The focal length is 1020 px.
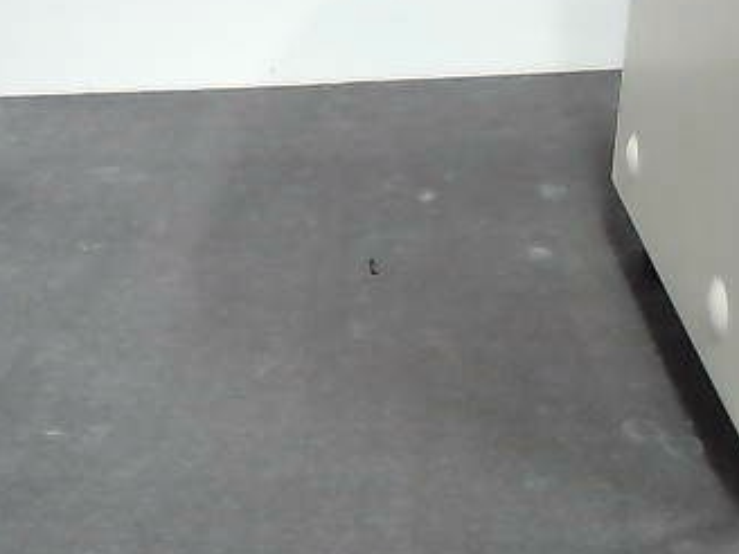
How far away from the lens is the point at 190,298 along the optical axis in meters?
0.448

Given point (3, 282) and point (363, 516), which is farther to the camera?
point (3, 282)

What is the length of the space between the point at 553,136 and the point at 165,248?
23.7 cm

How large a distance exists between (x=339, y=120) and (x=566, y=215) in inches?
7.53

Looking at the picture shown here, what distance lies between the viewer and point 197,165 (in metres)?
0.585

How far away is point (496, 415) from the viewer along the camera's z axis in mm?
360

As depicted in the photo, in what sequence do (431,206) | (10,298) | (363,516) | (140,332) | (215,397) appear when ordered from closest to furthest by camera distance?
(363,516)
(215,397)
(140,332)
(10,298)
(431,206)

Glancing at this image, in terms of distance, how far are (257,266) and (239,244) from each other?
26mm

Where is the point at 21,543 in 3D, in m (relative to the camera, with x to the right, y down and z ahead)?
(-0.108, 0.083, 0.309)

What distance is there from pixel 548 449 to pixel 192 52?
44.5 centimetres

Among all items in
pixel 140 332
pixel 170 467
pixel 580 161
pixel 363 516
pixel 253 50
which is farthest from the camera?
pixel 253 50

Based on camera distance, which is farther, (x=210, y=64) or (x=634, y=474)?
(x=210, y=64)

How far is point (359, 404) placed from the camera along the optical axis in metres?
0.369

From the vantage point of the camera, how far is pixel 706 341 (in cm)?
32.3

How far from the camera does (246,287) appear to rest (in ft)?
1.491

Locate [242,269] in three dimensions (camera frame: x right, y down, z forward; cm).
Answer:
(-5.9, -0.4, 47.1)

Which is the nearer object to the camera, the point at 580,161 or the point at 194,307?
the point at 194,307

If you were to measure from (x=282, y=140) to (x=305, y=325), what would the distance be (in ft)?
0.721

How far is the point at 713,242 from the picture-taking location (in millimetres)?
319

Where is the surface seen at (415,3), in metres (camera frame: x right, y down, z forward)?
(0.029, -0.175, 0.679)

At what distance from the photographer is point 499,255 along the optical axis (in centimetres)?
47.1

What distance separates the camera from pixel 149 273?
47.0 cm

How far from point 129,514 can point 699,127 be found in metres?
0.218
